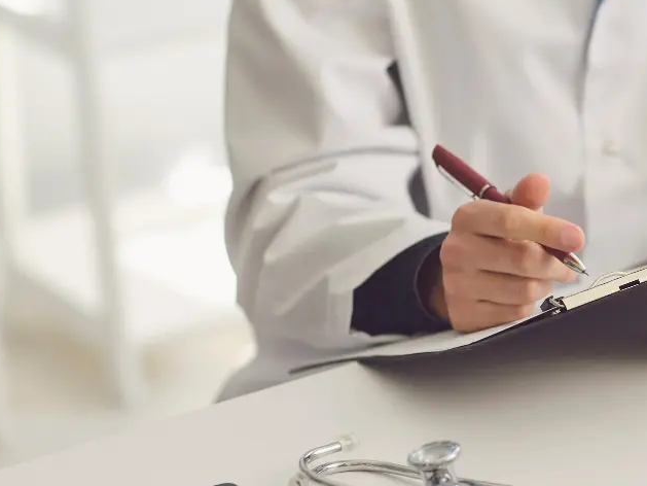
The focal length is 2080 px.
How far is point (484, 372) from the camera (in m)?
1.383
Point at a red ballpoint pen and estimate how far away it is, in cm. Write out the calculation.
Location: (489, 196)
Edge pixels: (433, 148), (585, 274)
Size in the image = √((585 - 433)² + (274 - 148)²) = 197 px
Actual size ≈ 13.8 cm
Distance = focal length × actual size / size in the image = 2080 × 13.8 / 197 = 145.7 cm
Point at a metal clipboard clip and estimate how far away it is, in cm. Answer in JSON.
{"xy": [618, 283], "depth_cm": 129.2}
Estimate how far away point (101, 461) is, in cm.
127.1
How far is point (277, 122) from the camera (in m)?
1.624
